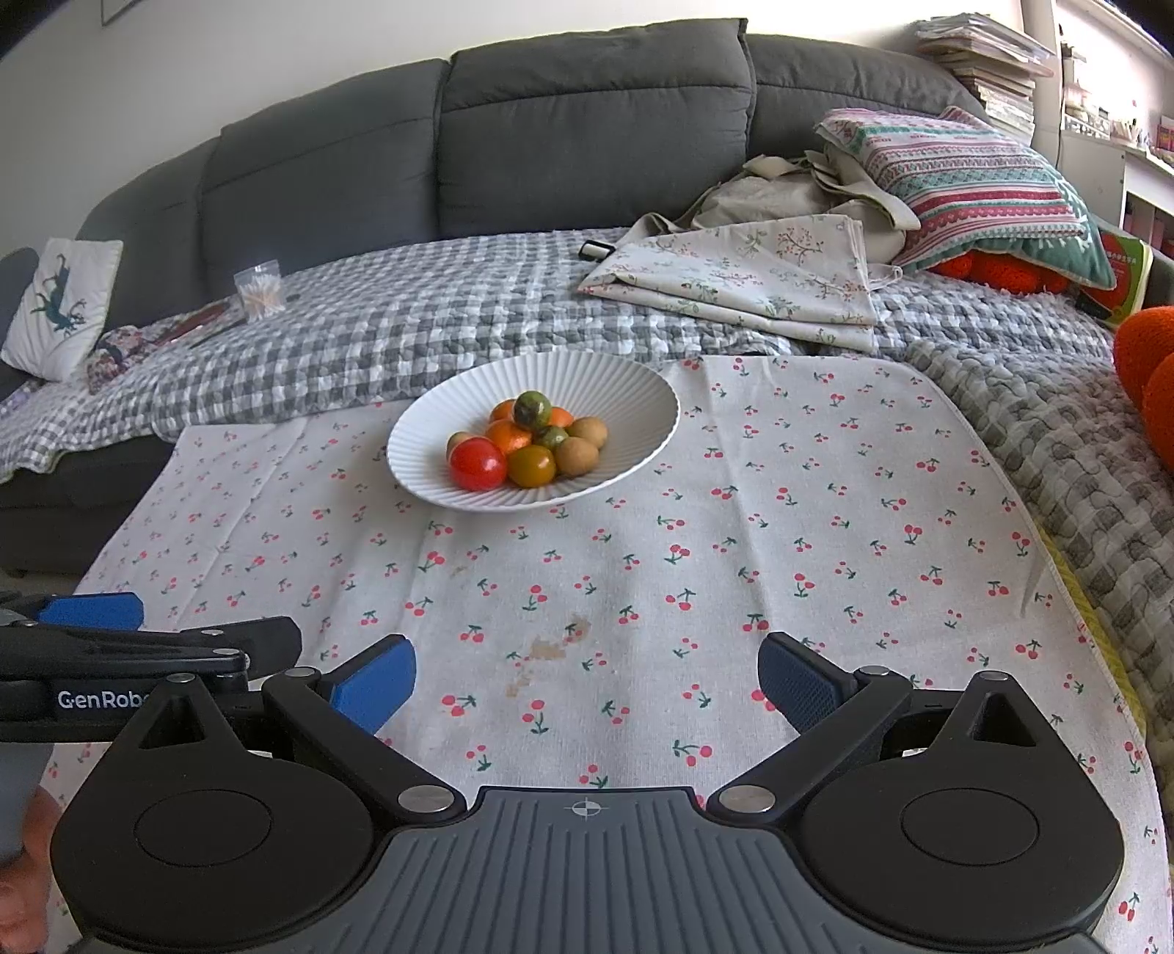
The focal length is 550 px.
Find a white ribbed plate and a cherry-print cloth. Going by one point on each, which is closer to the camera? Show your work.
White ribbed plate: pixel (637, 405), depth ~ 40.7 cm
Cherry-print cloth: pixel (825, 501), depth ~ 33.9 cm
Comparison: 33.9 < 40.7
Closer to the camera: cherry-print cloth
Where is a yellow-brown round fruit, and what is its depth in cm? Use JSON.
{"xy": [577, 455], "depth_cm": 35.3}
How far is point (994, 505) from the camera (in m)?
0.29
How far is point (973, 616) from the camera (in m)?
0.24
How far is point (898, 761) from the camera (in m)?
0.06
